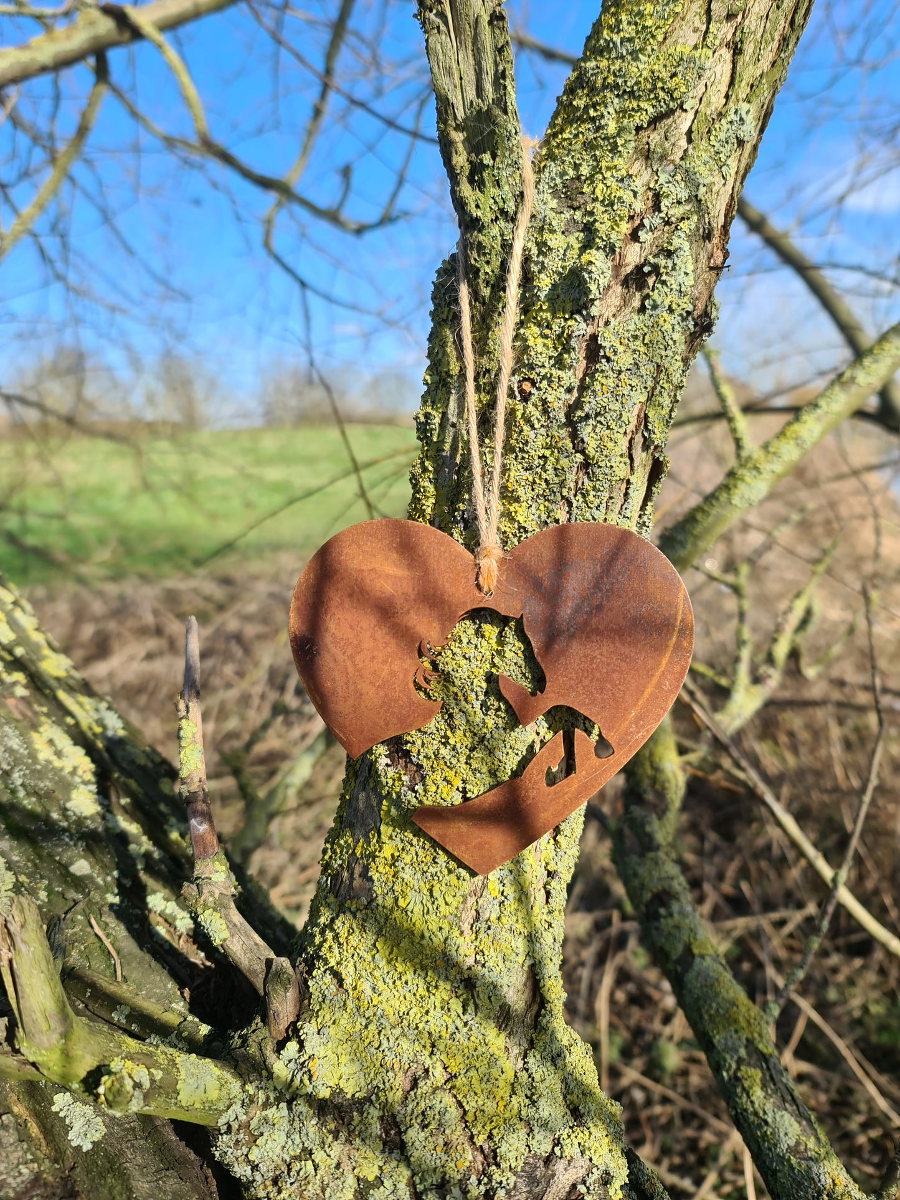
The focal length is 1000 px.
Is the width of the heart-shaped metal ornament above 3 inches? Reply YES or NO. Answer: YES.
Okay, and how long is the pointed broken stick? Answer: About 6.5 inches.
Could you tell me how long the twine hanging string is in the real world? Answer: About 6.5 inches.
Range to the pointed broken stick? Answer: About 15.5 inches.
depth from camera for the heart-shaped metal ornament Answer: About 14.6 inches.
